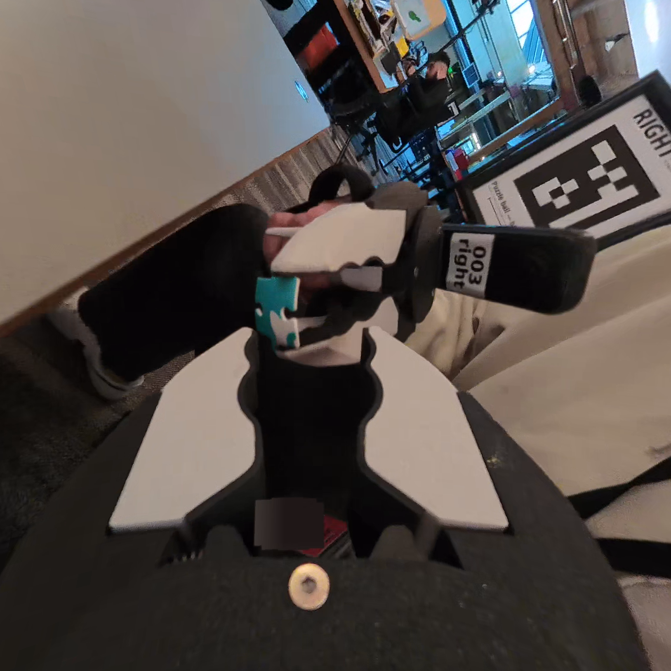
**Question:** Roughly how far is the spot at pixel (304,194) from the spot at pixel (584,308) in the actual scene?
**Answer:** Approximately 214.6 cm.

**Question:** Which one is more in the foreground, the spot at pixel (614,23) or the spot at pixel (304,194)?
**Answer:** The spot at pixel (304,194) is nearer the lens.

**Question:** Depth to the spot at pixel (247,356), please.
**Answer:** Looks like 10.6 cm.

